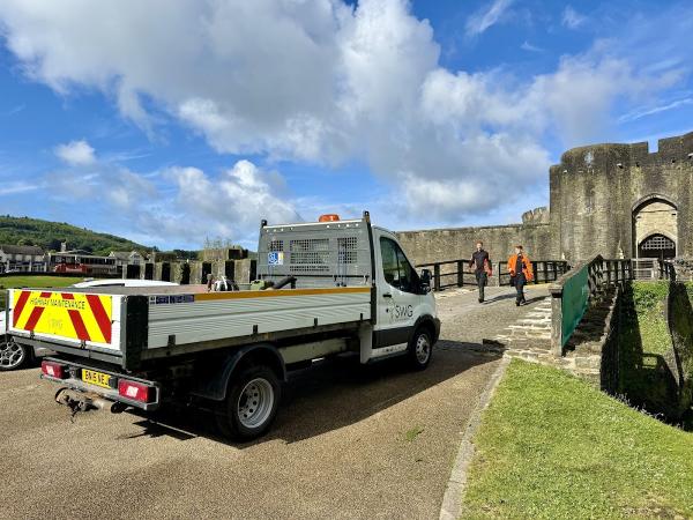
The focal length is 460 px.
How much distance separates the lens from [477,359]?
8594mm

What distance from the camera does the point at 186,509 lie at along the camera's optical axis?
3.54m

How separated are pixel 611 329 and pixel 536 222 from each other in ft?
78.5

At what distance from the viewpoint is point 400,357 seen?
785 centimetres

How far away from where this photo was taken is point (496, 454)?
4.48 metres

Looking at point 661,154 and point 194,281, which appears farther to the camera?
point 661,154

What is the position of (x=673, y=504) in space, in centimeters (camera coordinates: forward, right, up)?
(371, 263, -196)

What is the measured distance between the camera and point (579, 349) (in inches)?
323

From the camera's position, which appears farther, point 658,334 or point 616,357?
point 658,334

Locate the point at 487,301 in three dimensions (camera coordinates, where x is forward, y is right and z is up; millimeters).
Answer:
(15352, 4698, -1362)

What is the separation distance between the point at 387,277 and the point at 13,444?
489cm

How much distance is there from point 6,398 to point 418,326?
6001 mm

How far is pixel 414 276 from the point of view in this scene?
7.73m

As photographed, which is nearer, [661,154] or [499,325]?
[499,325]

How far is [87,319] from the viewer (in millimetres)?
4203

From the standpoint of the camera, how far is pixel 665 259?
2581cm

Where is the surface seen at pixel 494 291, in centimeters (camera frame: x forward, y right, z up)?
(1812, 582, -125)

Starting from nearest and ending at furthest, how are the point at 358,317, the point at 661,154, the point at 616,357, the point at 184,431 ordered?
the point at 184,431, the point at 358,317, the point at 616,357, the point at 661,154

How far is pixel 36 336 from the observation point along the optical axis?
4.84 m

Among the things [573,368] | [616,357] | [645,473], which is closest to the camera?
[645,473]

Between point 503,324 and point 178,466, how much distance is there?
9.07m

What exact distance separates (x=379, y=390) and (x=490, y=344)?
142 inches

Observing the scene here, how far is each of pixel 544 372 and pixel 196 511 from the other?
5.81 meters
